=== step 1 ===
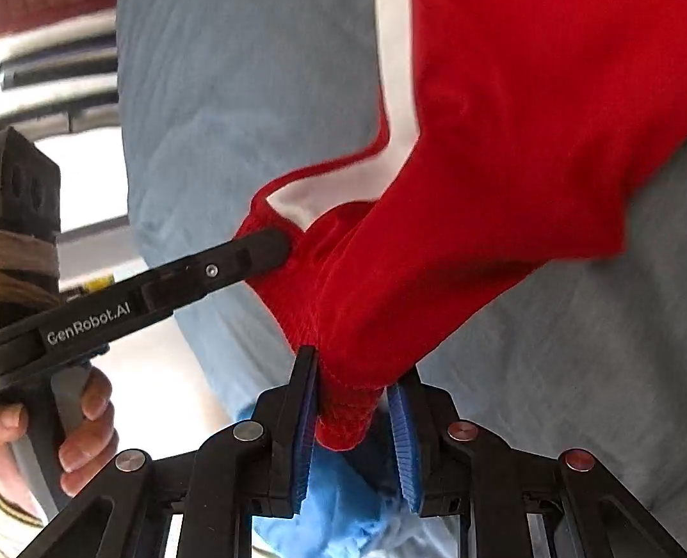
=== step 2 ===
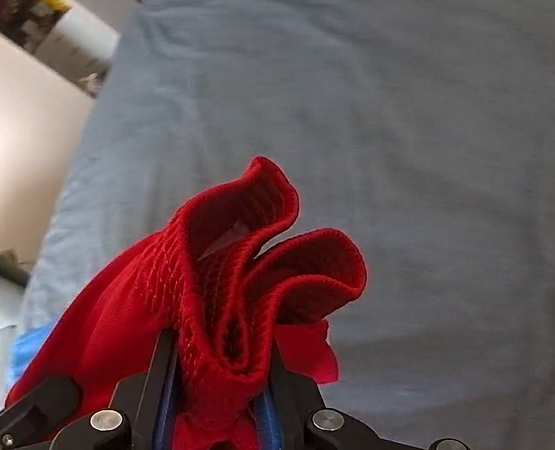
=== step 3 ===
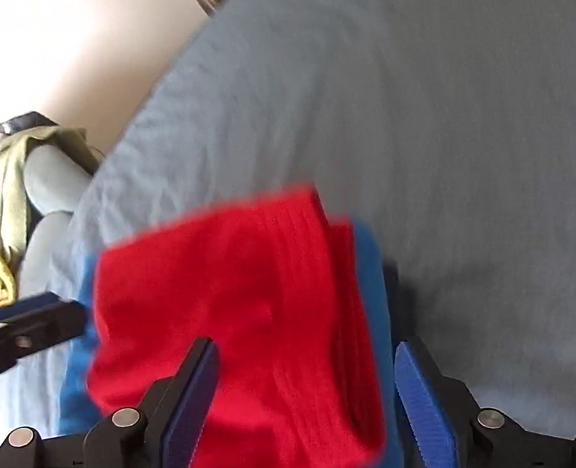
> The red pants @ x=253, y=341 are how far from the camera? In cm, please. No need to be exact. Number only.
16
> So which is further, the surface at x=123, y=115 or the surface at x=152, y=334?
surface at x=123, y=115
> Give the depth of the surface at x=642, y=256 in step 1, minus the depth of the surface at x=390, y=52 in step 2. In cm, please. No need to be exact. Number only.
-32
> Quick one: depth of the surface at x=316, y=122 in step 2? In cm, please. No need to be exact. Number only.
47
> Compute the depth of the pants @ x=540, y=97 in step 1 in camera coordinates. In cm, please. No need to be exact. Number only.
13
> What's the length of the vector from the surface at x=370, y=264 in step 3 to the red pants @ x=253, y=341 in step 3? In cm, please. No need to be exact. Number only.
8
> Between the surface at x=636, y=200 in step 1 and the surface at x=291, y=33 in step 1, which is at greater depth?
surface at x=291, y=33 in step 1
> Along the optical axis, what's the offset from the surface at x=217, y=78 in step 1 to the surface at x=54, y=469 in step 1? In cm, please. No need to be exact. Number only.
-27
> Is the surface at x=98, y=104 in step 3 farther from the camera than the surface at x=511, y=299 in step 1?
Yes.
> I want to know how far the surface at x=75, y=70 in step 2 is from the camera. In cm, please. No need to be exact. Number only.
315
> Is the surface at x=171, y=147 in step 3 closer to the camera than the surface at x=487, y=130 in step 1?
No.
